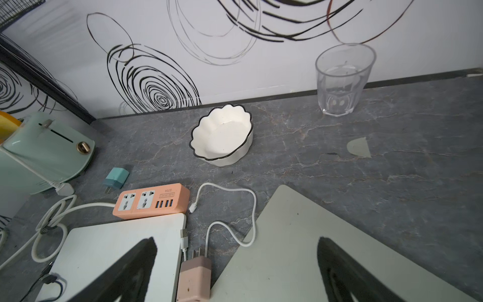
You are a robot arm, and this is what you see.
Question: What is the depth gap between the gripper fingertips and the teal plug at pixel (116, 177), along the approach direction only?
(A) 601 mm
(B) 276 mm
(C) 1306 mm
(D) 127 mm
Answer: B

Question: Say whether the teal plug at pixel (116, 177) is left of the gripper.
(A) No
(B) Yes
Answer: B

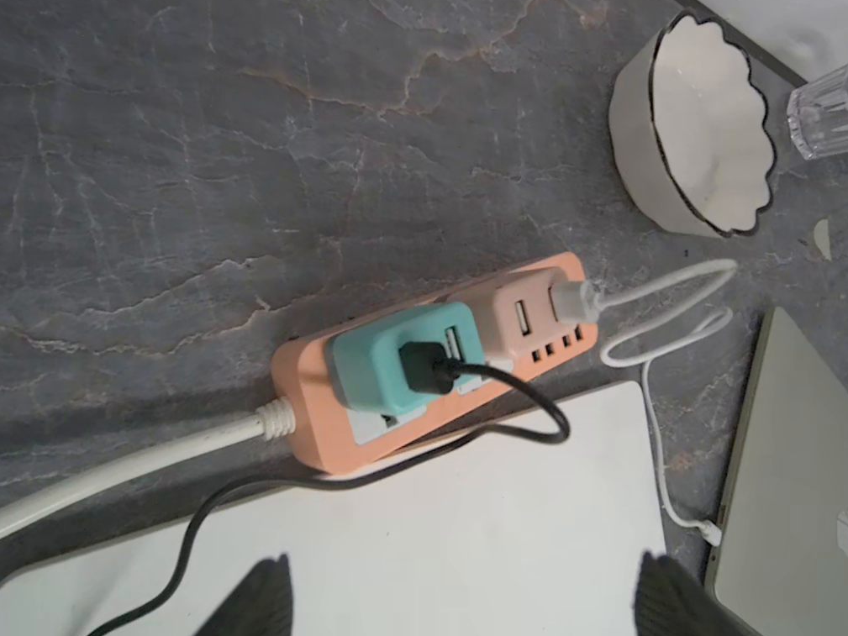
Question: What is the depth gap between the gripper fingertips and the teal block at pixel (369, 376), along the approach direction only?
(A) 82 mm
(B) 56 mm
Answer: A

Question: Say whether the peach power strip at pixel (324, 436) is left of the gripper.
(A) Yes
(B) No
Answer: A

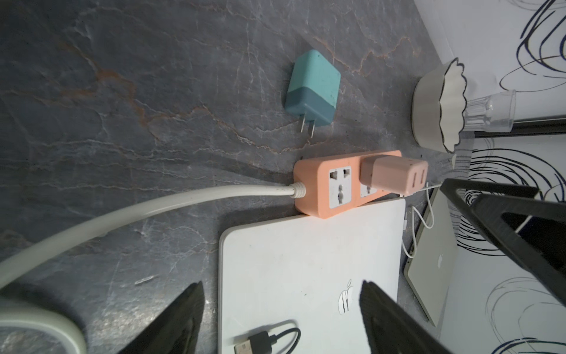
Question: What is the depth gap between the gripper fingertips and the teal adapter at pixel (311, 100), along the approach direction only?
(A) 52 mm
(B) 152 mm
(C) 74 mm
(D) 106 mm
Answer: D

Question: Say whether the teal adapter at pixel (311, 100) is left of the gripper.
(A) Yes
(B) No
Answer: B

